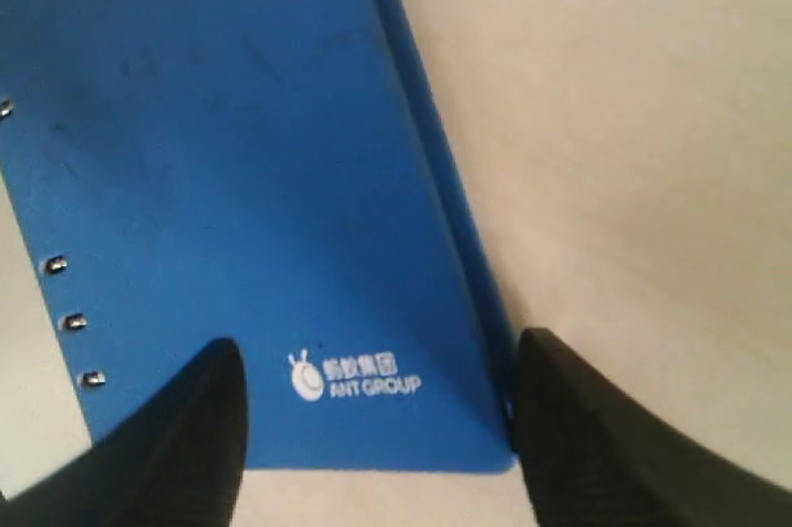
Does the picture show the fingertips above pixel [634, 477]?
Yes.
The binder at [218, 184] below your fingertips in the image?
No.
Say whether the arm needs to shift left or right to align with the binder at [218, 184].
Left.
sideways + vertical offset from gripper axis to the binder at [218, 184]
3.5 cm left; 2.5 cm up.
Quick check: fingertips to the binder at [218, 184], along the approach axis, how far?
4.1 cm.
